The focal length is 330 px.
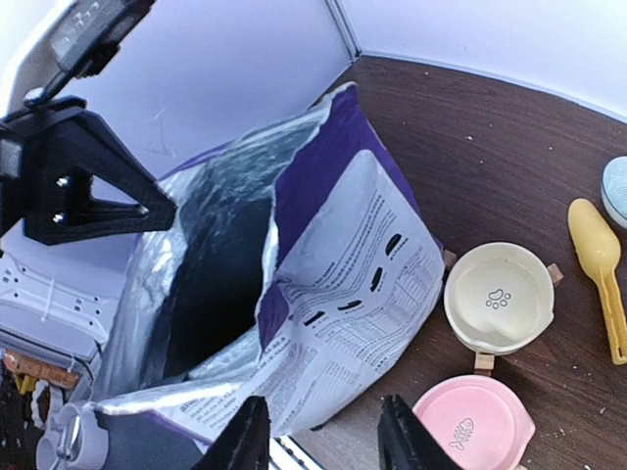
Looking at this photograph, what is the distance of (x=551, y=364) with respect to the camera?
0.985 ft

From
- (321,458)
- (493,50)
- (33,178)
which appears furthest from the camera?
(493,50)

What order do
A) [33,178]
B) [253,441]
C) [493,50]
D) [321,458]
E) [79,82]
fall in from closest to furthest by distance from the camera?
[253,441], [33,178], [321,458], [79,82], [493,50]

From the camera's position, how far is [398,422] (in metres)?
0.075

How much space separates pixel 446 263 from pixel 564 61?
1.453 ft

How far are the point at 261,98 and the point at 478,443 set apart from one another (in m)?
0.719

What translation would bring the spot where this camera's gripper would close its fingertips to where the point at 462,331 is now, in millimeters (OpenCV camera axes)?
(154, 52, 233)

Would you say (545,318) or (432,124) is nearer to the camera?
(545,318)

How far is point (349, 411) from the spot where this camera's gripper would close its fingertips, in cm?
32.7

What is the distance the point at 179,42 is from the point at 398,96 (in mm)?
433

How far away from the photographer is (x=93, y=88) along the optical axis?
430 mm

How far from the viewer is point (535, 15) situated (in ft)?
1.284

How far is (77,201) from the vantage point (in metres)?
0.148

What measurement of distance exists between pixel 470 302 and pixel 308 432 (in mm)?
261

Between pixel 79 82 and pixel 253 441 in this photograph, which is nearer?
pixel 253 441

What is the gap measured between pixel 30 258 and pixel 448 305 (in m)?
0.694

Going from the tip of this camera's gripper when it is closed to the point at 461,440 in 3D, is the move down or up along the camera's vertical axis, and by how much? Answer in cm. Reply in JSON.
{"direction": "down", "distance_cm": 16.7}

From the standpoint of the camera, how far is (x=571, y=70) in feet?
1.376

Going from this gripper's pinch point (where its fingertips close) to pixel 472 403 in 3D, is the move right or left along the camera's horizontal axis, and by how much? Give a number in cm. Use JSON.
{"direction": "right", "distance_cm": 16.4}

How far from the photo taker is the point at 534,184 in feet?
1.358

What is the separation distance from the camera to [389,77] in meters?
0.654

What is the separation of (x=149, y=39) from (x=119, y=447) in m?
0.748

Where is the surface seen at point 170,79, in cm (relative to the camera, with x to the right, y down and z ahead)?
(-27.1, -28.1, 52.6)

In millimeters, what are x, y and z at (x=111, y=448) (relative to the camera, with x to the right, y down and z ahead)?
(-403, 421, 464)

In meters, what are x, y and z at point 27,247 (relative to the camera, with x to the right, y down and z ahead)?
(-0.538, 0.027, 0.451)

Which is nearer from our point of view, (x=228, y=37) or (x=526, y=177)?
(x=526, y=177)

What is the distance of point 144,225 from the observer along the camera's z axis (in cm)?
16.3
